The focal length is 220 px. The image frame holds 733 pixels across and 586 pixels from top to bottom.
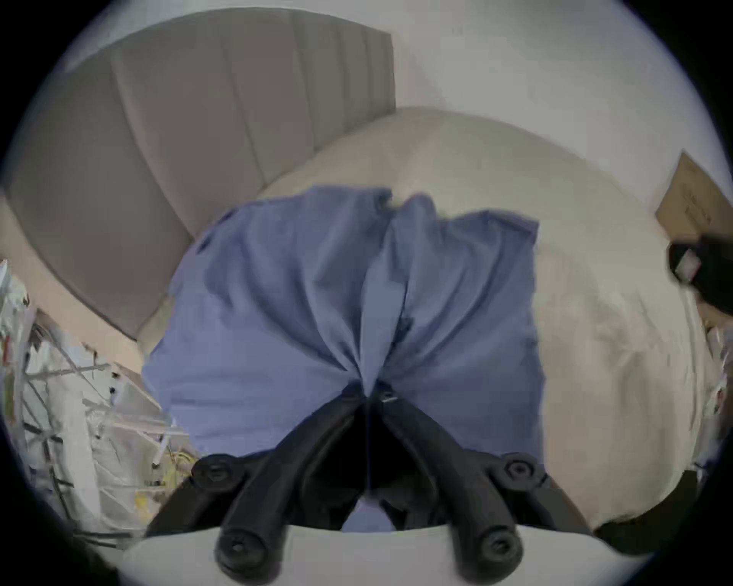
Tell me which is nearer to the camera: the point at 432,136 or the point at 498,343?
the point at 498,343

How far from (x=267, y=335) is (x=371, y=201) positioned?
6.83 inches

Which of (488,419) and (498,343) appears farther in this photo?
(498,343)

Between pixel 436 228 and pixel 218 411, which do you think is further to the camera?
pixel 436 228

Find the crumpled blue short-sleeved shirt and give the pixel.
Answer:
(346, 300)

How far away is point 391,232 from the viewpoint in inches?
8.03

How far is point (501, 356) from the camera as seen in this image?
0.519 ft

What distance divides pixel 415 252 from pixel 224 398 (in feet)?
0.743

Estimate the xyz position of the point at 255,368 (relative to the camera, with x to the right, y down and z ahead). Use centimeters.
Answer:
(-9.7, 6.5, 16.6)

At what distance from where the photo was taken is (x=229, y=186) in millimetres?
265

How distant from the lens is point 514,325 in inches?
6.75

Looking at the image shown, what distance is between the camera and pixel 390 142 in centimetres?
44.7

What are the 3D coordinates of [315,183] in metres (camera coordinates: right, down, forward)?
(-0.090, -0.194, 0.342)

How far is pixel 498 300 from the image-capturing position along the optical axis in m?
0.184

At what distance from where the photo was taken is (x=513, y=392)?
5.58 inches

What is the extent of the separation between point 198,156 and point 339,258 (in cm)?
25.7

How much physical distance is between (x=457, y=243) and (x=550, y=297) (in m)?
0.123

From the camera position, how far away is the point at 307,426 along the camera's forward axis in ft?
0.227
